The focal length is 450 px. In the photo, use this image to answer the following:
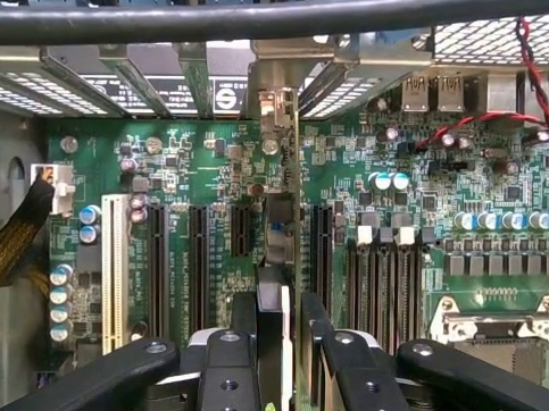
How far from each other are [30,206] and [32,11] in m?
0.099

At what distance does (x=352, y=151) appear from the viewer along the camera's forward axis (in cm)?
23.2

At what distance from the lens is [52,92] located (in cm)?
15.1

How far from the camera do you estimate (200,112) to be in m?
0.209

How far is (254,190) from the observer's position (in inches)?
8.90

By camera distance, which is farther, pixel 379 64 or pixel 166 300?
pixel 166 300

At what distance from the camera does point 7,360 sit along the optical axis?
7.46 inches

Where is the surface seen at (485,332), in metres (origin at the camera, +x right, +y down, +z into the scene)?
(0.110, 0.066, 0.243)

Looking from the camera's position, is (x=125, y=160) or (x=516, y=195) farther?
(x=516, y=195)

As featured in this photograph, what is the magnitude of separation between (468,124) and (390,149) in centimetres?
4.3

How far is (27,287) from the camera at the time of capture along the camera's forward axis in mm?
206

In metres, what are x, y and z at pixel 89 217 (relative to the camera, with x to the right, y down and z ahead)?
(-0.090, 0.006, 0.212)

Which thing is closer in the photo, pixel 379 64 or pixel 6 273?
pixel 379 64

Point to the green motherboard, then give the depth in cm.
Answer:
(425, 186), 23.7 cm

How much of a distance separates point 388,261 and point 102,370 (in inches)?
6.64

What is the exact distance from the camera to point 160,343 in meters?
0.106

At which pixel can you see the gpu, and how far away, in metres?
(272, 336), 0.137 metres

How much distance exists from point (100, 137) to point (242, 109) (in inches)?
2.86

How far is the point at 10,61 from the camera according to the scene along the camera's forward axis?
10.9 centimetres
